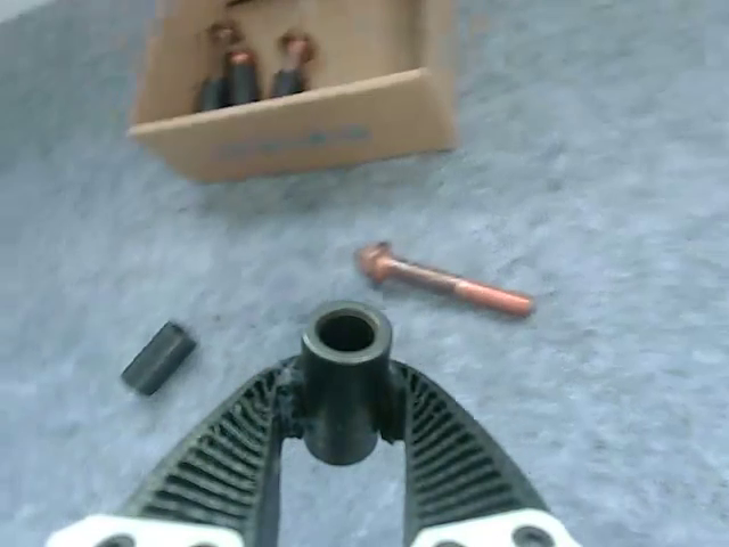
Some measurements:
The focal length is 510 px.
estimated depth of pixel <203, 399> - 246 mm.
extra camera distance pixel <519, 130> compared to pixel <559, 415> - 46 mm.
pixel <524, 430> camera distance - 194 mm.
pixel <645, 147> or pixel <473, 488> farther away - Pixel <645, 147>.
